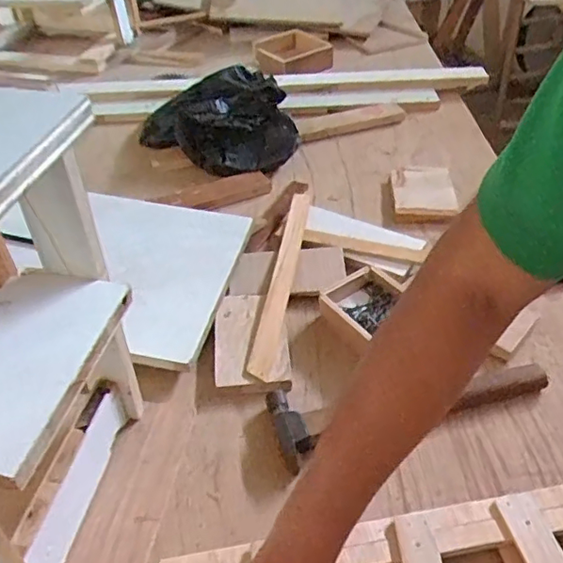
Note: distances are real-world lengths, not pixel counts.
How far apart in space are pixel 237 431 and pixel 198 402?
0.057 m

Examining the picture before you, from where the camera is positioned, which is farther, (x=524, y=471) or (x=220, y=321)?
(x=220, y=321)

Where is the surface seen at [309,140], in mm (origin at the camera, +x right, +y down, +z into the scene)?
(52, -262, 1057)

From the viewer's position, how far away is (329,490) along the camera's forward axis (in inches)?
16.88

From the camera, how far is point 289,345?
682 mm

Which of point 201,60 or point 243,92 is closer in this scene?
point 243,92

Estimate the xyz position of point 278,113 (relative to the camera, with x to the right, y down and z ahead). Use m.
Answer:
(-0.006, -0.309, 1.042)

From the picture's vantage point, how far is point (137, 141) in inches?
43.35

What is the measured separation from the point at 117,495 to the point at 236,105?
71.3 centimetres

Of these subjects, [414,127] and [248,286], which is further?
[414,127]

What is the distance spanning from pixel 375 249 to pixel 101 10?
3.426ft

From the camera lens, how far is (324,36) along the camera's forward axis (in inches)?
57.13

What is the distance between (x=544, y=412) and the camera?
2.020ft

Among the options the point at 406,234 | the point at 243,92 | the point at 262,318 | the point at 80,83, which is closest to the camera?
the point at 262,318

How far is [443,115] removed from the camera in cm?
112.1

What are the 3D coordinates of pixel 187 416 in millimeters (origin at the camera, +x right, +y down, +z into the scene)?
(-103, 149, 623)

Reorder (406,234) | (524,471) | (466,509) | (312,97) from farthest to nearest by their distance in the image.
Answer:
1. (312,97)
2. (406,234)
3. (524,471)
4. (466,509)

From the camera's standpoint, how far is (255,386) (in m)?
0.649

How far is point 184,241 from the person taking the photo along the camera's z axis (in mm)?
793

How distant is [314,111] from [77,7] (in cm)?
69.6

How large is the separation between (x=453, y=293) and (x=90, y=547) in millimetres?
387

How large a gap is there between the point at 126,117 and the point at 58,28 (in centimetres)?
56.9

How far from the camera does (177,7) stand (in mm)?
1707
